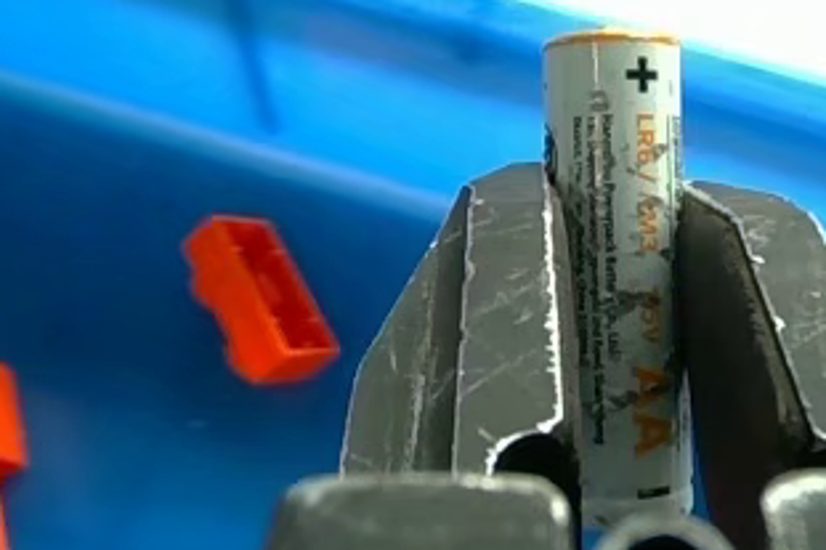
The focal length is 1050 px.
Distance of the battery at (614,81) from the lens, in cm? Roughly is fine. Leave out the unit.
9

Give me the depth of the small orange block at (248,285). In cm, please. Roughly is fine. Leave out the unit.
18

Estimate the physical length of the small orange block at (248,285) from the picture. In cm, please. Roughly is fine. Leave out the unit.
3

